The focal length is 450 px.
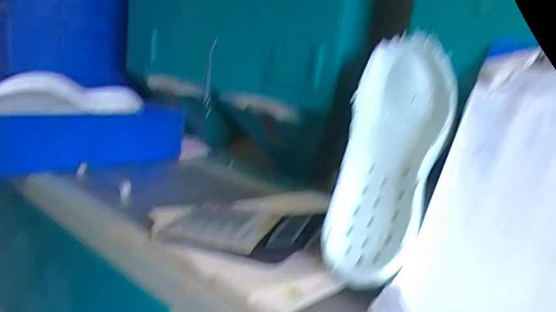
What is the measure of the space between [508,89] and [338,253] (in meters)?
0.27

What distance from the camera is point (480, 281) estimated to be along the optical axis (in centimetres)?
44.9

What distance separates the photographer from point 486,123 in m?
0.52

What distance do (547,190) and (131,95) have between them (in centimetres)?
100.1

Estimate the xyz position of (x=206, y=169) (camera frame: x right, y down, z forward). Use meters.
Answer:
(-0.167, 0.031, 1.061)

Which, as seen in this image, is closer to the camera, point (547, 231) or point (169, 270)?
point (547, 231)

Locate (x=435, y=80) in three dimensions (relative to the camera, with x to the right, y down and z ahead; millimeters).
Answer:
(208, -100, 599)

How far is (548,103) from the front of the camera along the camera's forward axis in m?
0.49

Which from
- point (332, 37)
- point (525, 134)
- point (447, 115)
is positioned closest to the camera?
point (525, 134)

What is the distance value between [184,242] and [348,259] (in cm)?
19.2

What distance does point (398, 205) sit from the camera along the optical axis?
0.52 m

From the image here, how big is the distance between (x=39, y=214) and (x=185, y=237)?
0.40 meters

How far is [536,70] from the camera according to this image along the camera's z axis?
0.52 m

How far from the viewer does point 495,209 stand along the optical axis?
0.48m

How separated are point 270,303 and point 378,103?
31.3 centimetres

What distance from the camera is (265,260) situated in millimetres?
510

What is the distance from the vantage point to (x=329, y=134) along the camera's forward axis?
78.8 centimetres

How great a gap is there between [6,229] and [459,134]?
0.82 meters

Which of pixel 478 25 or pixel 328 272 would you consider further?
pixel 478 25

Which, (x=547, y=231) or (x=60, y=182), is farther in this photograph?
(x=60, y=182)

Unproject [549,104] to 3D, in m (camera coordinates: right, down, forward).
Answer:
(0.292, -0.056, 0.488)

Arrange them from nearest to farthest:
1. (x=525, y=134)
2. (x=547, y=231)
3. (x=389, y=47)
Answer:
(x=547, y=231), (x=525, y=134), (x=389, y=47)

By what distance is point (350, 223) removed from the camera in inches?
21.27
